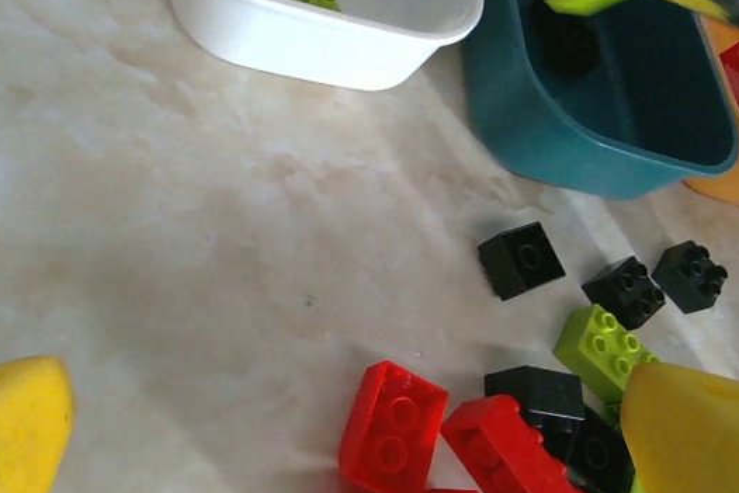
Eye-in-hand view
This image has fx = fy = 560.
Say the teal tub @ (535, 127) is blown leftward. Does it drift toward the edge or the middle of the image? the middle
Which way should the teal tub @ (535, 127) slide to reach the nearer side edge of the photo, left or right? right
